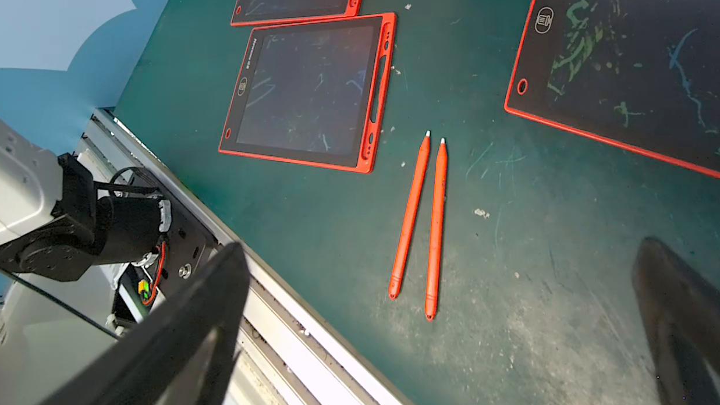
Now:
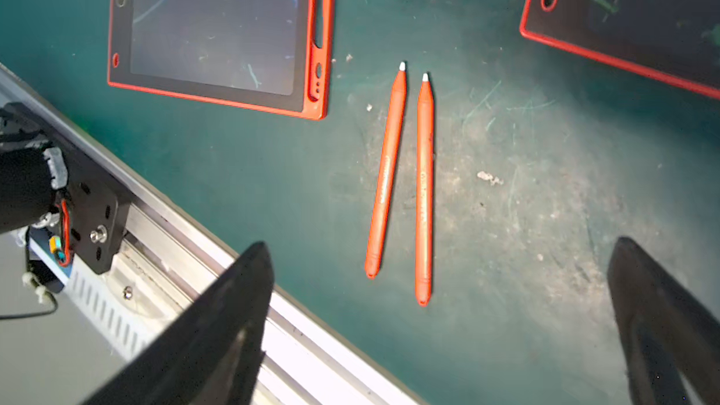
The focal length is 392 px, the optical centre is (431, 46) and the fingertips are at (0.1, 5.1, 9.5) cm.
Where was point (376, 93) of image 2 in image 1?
[408, 154]
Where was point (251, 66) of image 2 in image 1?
[324, 135]
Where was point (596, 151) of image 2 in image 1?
[554, 191]
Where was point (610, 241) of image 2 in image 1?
[566, 258]
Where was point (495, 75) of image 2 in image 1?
[488, 139]
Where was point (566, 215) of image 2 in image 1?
[534, 241]
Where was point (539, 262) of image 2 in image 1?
[516, 279]
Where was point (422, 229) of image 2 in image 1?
[433, 254]
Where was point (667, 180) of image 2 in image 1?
[600, 210]
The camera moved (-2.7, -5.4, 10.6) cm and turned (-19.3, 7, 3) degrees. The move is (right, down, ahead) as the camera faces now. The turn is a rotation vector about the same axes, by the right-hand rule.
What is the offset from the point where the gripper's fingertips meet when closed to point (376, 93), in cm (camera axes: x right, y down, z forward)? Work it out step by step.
Same point in image 1: (408, 154)
Lens distortion: small, but non-square pixels can throw off triangulation
Estimated depth ≈ 23.6 cm
Right of the camera = (x - centre x) * depth / focal length = (376 - 431) * 23.6 / 392 = -3.3 cm
Down from the camera = (y - centre y) * depth / focal length = (93 - 46) * 23.6 / 392 = 2.8 cm
Offset = (right, down, depth) - fingertips = (-3.3, 2.8, 23.6) - (0.1, 5.1, 9.5) = (-3.4, -2.3, 14.1) cm
Is that point where the fingertips would close? no
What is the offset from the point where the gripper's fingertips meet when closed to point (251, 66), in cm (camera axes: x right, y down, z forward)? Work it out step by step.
Same point in image 1: (324, 135)
Lens distortion: small, but non-square pixels can throw off triangulation
Estimated depth ≈ 27.1 cm
Right of the camera = (x - centre x) * depth / focal length = (251 - 431) * 27.1 / 392 = -12.4 cm
Down from the camera = (y - centre y) * depth / focal length = (66 - 46) * 27.1 / 392 = 1.4 cm
Offset = (right, down, depth) - fingertips = (-12.4, 1.4, 27.1) - (0.1, 5.1, 9.5) = (-12.5, -3.7, 17.6) cm
Is that point where the fingertips would close? no
